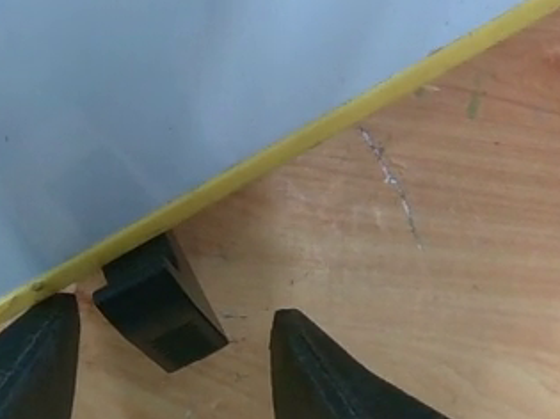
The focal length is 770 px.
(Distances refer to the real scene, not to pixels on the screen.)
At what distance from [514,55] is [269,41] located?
68 mm

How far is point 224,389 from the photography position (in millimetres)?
162

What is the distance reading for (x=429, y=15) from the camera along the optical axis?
0.12 metres

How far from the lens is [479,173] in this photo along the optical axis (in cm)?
16.5

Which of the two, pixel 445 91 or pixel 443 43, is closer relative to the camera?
pixel 443 43

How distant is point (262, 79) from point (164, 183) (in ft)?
0.08

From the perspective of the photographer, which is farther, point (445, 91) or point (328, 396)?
point (445, 91)

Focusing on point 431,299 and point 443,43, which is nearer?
point 443,43

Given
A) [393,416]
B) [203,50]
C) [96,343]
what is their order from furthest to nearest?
[96,343] → [203,50] → [393,416]

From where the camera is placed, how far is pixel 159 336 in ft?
0.42

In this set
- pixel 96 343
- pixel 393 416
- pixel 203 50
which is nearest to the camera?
pixel 393 416

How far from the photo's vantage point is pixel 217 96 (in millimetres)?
120

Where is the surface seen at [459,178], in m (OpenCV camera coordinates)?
(0.036, -0.006, 0.165)

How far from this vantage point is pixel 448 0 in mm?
124

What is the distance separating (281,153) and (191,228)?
35mm

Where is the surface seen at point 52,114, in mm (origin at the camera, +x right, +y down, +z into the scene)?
(-34, -14, 112)

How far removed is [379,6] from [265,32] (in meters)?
0.02

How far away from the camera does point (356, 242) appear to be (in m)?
0.16

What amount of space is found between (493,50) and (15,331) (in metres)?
0.11

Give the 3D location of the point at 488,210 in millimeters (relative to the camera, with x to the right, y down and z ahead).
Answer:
(42, 0, 166)

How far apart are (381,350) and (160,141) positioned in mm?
72

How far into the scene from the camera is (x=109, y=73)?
0.11 m

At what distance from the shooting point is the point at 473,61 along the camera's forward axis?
0.534ft
